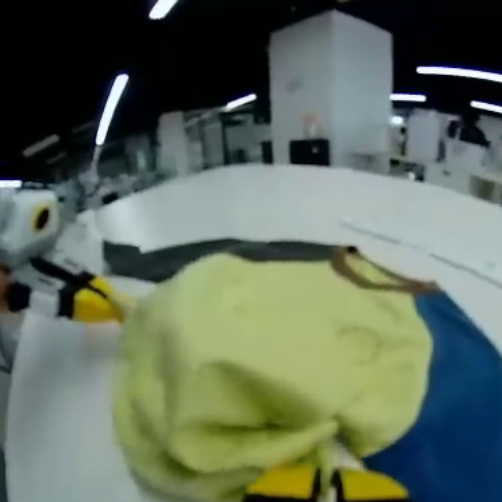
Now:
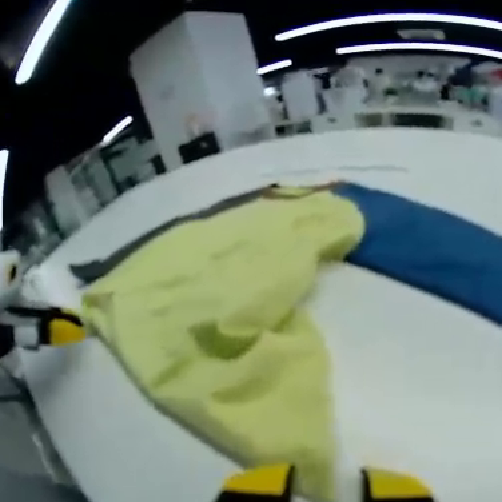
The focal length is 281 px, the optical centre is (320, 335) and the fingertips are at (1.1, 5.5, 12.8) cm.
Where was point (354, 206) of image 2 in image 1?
[430, 343]
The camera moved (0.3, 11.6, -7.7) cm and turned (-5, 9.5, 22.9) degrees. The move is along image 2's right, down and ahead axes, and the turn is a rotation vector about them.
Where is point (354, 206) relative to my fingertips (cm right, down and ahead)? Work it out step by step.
Match in image 1: (430, 343)
Lens distortion: too large to triangulate
Depth by eye ≈ 29.4 cm
Right of the camera ≈ 3.9 cm
Down from the camera ≈ -14.8 cm
Offset = (right, down, depth) - fingertips = (3.9, -14.8, 29.4) - (1.1, 5.5, 12.8) = (2.8, -20.3, 16.6) cm
Is that point where the fingertips would close? no
